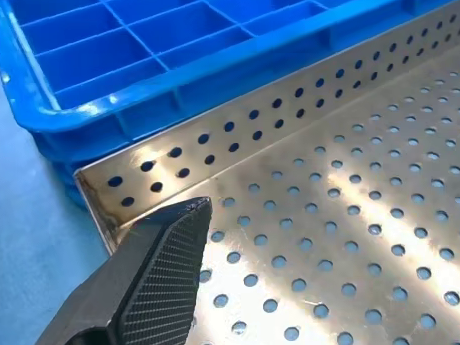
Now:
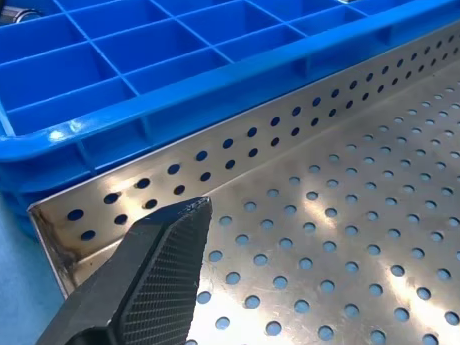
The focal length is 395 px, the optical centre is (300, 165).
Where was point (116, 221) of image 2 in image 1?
[152, 189]
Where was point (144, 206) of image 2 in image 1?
[177, 174]
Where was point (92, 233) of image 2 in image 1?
[131, 200]
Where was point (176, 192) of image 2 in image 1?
[206, 162]
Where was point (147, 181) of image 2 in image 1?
[179, 150]
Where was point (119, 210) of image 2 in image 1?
[155, 178]
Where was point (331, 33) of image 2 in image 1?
[353, 4]
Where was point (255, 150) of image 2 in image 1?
[281, 121]
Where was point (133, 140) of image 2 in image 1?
[167, 110]
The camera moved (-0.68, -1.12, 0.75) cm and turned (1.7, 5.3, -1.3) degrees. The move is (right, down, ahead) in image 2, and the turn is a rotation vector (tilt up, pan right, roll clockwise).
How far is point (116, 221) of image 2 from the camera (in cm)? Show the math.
In image 1: (152, 189)
Lens distortion: small
Without the rotation = (152, 189) rotated by (-1.7, -5.3, 1.3) degrees = (108, 198)
Shift in y = 198 - 221 = -23 px
Pixels from centre = 198 - 165 = 33 px
Depth = (focal length * move down - pixels from centre * move ahead) / shift = (395 * (-1.12) - 33 * 0.75) / (-23) = (-442.4 - 24.75) / (-23) = -467.15 / (-23) = 20.3 cm
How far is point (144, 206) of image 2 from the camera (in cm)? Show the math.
In image 1: (177, 174)
Lens distortion: small
Without the rotation = (177, 174) rotated by (-1.7, -5.3, 1.3) degrees = (135, 183)
Shift in y = 183 - 206 = -23 px
Pixels from centre = 183 - 165 = 18 px
Depth = (focal length * move down - pixels from centre * move ahead) / shift = (395 * (-1.12) - 18 * 0.75) / (-23) = (-442.4 - 13.5) / (-23) = -455.9 / (-23) = 19.8 cm
